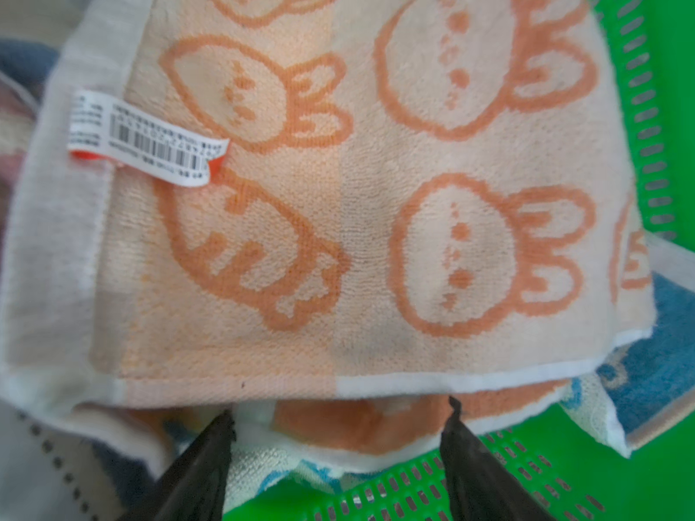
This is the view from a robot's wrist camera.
Compared to the white barcode label at x=147, y=135, how much farther from the lens is point x=376, y=158? Report lengths in mm. No need to be exact. Return JSON.
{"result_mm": 23}
Which is closer to the camera if you compare the blue bunny towel at x=261, y=470 and point x=612, y=166? Return JSON.
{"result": "point x=612, y=166"}
Identify the one closer to the camera: the orange bunny towel at x=376, y=224 or point x=660, y=211. Return JSON.
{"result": "orange bunny towel at x=376, y=224"}
